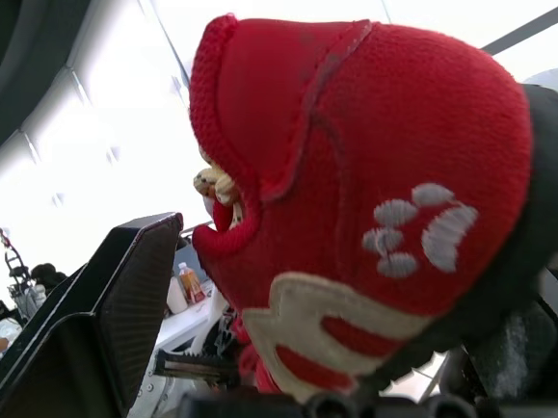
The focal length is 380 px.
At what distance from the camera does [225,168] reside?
83 millimetres

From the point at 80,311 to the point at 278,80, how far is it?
0.054 m

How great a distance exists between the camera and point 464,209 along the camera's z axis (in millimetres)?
62

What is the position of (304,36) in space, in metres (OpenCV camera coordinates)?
(0.005, -0.033, 0.073)

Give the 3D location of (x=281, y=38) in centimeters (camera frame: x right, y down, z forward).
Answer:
(0.1, -3.4, 7.5)

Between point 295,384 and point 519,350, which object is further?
point 295,384

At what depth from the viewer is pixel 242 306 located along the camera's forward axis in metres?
0.092

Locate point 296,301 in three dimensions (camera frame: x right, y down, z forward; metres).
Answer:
(0.004, 0.020, 0.081)

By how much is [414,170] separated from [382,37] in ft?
0.079

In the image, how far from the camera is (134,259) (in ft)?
0.239

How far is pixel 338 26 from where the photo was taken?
0.069 m

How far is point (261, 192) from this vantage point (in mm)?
81

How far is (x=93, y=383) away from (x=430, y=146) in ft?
0.233

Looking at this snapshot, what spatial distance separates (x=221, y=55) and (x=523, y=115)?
2.21 inches

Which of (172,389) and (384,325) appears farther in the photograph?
(172,389)

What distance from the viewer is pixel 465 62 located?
62 millimetres

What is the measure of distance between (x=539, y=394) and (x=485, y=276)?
2.2 cm

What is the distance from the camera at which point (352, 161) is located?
6.9 cm

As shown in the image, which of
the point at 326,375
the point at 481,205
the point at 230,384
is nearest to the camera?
the point at 481,205

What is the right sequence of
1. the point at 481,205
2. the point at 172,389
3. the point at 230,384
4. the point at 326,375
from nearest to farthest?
the point at 481,205 → the point at 326,375 → the point at 230,384 → the point at 172,389

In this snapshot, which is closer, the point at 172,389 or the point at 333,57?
the point at 333,57

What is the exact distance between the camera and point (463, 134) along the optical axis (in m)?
0.061

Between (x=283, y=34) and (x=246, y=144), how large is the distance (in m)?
0.023
